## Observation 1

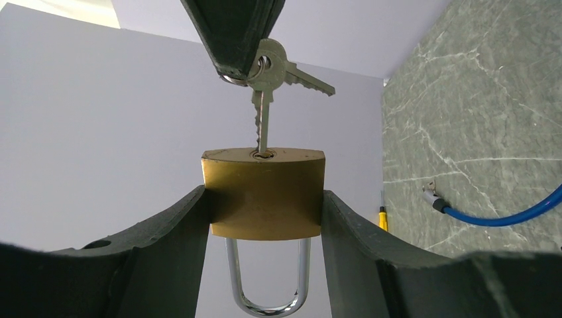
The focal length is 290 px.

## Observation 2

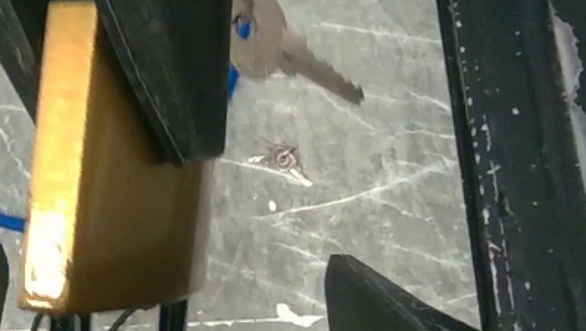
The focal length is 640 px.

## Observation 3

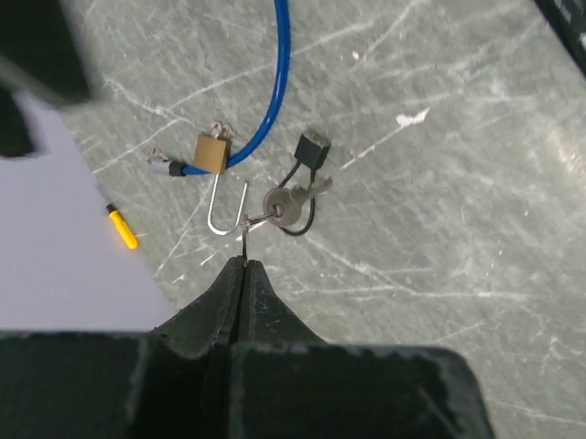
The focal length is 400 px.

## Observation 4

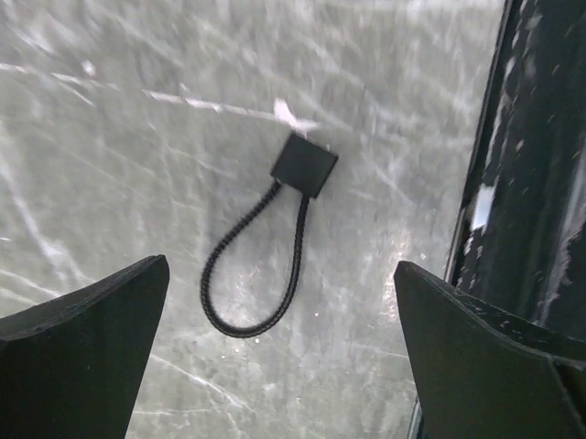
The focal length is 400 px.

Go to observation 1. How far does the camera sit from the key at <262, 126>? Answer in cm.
13.1
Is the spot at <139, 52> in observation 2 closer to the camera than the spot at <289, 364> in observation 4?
yes
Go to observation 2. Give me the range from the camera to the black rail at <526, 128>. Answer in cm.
45.7
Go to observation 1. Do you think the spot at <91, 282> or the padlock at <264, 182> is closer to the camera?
spot at <91, 282>
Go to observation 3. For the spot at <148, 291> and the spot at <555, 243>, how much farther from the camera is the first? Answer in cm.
39.8
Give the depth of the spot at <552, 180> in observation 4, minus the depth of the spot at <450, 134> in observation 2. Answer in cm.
-20.9
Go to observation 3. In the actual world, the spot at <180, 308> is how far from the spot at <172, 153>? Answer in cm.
30.8
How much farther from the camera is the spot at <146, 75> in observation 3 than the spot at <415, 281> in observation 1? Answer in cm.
53.6
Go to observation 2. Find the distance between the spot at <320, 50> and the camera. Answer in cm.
51.3
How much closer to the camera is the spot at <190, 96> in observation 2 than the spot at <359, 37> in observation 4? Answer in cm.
15.7
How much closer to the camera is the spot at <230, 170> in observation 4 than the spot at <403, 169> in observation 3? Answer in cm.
15.0
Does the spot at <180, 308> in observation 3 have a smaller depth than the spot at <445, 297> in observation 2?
no
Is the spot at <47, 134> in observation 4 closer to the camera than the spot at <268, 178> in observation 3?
yes
